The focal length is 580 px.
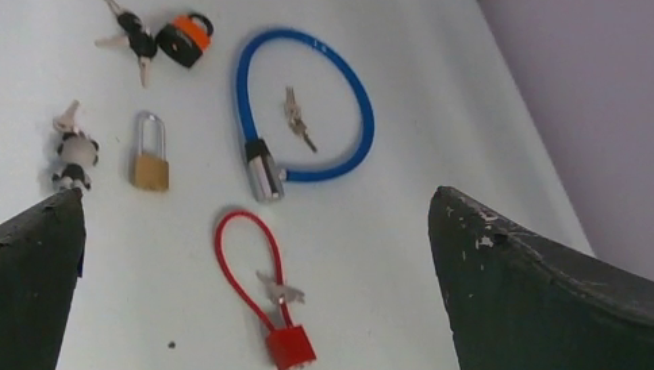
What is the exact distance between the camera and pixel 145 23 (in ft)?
1.776

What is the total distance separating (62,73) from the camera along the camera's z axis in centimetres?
46.0

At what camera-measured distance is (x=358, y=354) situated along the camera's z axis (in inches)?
21.17

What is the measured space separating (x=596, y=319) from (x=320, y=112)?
0.579 m

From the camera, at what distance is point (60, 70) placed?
1.510ft

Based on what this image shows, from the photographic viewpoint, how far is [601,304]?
8.3cm

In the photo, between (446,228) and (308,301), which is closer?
(446,228)

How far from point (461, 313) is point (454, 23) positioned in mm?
895

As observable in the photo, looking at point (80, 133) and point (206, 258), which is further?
point (206, 258)

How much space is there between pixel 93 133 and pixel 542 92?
794 mm

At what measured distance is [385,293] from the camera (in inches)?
23.26

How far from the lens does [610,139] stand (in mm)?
934

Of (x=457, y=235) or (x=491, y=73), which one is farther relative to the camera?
(x=491, y=73)

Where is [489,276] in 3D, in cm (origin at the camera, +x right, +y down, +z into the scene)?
(3.0, 1.7, 11.5)

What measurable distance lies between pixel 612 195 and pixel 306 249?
58.8 centimetres

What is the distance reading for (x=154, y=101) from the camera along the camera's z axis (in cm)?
51.0

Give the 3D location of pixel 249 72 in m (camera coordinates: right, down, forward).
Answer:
(-0.083, -0.119, 0.603)
